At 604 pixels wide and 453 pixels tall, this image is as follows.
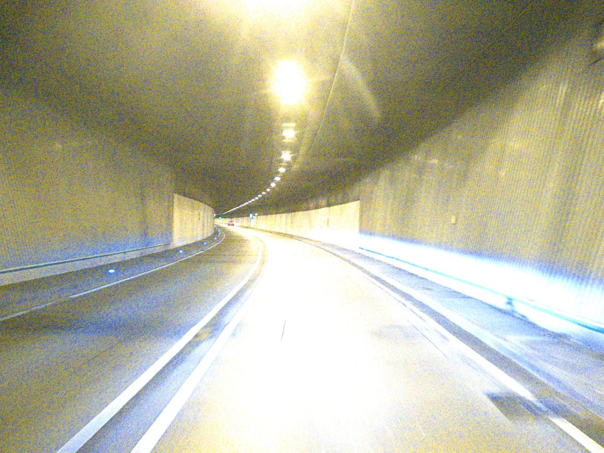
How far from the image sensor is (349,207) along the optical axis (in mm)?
37007

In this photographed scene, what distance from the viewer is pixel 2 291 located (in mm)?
12437

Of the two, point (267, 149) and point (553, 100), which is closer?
point (553, 100)

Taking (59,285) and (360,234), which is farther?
(360,234)

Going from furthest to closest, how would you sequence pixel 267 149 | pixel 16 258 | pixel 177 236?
1. pixel 177 236
2. pixel 267 149
3. pixel 16 258

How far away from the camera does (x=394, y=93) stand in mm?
16111

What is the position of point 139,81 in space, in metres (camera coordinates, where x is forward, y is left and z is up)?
(15.59, 3.97, 3.39)

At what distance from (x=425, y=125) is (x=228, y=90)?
5.78 meters

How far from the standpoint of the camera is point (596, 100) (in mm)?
7419

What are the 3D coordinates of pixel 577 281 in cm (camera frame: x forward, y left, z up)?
(777, -349, -66)

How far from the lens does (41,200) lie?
47.5ft

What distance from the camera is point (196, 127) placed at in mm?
22940

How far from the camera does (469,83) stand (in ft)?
43.8

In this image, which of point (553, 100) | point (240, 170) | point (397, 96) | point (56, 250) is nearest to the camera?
point (553, 100)

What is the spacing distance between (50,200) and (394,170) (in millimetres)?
12449

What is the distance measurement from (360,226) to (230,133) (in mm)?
10113

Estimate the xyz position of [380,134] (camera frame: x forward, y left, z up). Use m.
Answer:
(23.96, -3.03, 3.37)

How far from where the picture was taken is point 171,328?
9179 mm

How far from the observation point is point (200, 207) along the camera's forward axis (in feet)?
154

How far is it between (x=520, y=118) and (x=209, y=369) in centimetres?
651

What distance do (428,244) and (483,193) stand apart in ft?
16.4

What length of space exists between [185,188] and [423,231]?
2165cm

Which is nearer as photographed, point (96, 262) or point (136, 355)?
point (136, 355)
